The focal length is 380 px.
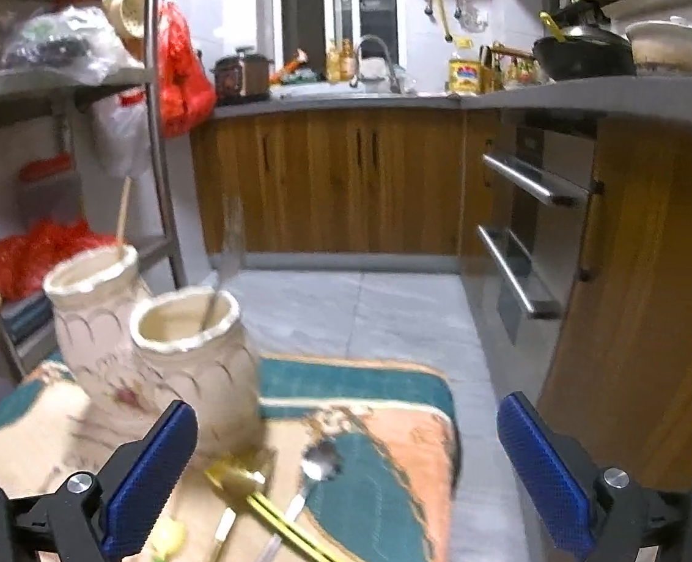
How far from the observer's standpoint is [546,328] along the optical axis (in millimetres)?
619

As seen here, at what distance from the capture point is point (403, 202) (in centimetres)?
156.2

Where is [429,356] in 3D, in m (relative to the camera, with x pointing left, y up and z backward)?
(-0.268, -0.240, -1.173)

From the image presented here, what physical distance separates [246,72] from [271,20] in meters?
0.678

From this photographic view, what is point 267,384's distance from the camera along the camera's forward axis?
1.033 feet

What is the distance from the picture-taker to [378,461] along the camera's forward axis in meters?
0.237

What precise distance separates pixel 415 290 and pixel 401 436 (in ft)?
4.399

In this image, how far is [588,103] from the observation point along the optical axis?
381 mm

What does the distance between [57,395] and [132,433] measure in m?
0.122

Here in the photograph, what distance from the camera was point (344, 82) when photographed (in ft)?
6.053

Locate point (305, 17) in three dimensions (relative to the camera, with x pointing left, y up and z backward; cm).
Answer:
(23.7, 155.3, -181.1)

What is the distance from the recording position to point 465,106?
1.255m

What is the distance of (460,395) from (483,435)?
16.3 centimetres

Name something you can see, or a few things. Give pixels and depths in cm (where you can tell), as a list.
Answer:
- oven (526,235): 74.8 cm
- yellow-green peeler (300,535): 17.9 cm
- grey counter (655,95)

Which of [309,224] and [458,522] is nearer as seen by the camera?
[458,522]

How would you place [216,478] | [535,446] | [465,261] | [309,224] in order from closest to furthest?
1. [535,446]
2. [216,478]
3. [465,261]
4. [309,224]

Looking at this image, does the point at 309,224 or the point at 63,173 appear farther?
the point at 309,224

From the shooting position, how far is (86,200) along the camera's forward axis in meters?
0.931
